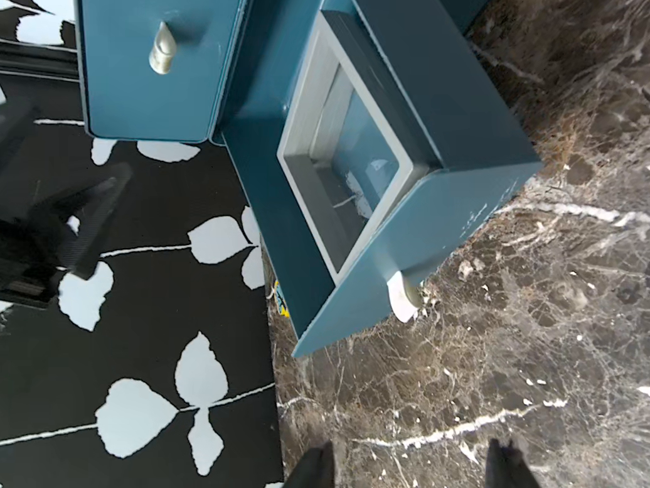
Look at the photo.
Where along the depth axis is pixel x=110, y=274, counting from the camera?
1. 15.4 in
2. 27.9 in
-> 2
What's the range from the camera to pixel x=199, y=448?
1. 28.2 in
2. 44.3 in
-> 1
Straight-line distance, pixel x=196, y=181 to pixel x=250, y=336?
1. 17.3 in
2. 28.7 in
3. 47.7 in
4. 10.4 in
-> 4
Farther one, pixel x=196, y=181 or pixel x=486, y=339?
1. pixel x=486, y=339
2. pixel x=196, y=181
-> 2
What's the distance from my viewpoint to pixel x=521, y=162?
1. 5.8 in
2. 2.8 in
3. 1.4 in
-> 1
